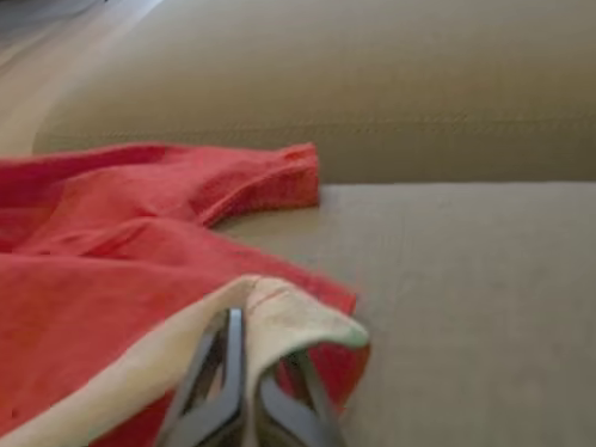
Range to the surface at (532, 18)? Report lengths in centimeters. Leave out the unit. 50
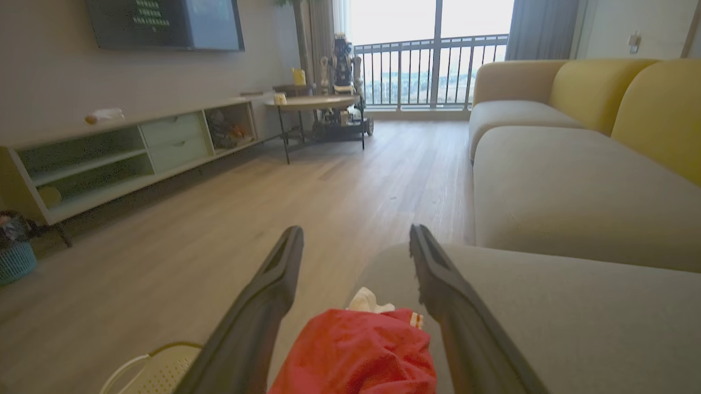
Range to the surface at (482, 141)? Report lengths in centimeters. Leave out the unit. 142
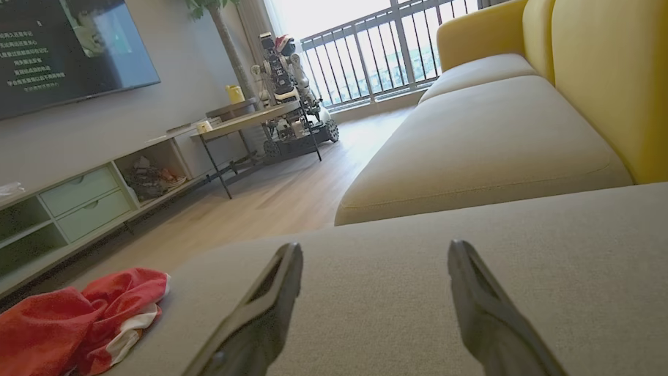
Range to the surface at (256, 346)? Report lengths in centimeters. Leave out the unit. 8
